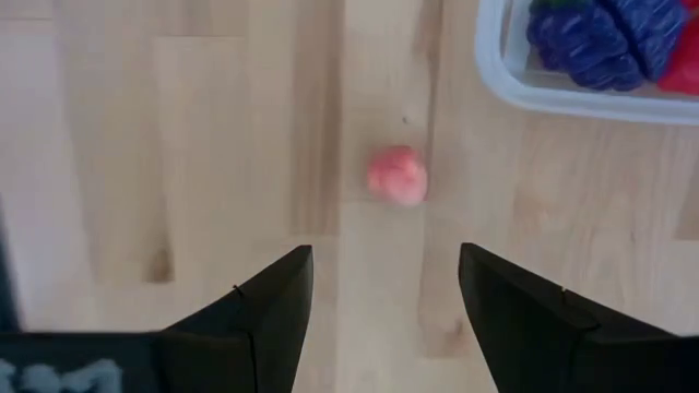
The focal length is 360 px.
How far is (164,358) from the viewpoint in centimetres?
3.6

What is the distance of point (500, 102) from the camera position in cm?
17.7

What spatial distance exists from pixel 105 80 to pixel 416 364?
231mm

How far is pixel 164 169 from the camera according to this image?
18.6 cm

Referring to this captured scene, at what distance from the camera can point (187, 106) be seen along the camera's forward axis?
0.585 ft

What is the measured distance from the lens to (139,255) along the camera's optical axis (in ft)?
0.647

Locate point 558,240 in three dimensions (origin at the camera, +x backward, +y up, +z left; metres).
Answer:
(-0.194, -0.023, -0.114)

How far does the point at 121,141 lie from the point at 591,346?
0.687 feet

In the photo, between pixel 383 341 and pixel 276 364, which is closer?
pixel 276 364

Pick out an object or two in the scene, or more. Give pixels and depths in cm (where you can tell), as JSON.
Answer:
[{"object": "small pink-red fruit", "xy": [395, 176], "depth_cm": 16.1}, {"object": "tupperware", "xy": [513, 76]}]

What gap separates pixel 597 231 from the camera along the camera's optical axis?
7.60 inches

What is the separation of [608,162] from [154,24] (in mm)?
240

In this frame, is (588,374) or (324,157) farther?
(324,157)

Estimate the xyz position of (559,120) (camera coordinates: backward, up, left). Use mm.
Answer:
(-179, 40, -106)

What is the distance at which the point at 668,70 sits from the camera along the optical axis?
0.138m

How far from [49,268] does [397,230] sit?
0.198 m

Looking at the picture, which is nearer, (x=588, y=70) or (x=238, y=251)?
(x=588, y=70)

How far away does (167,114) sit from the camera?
17.9cm
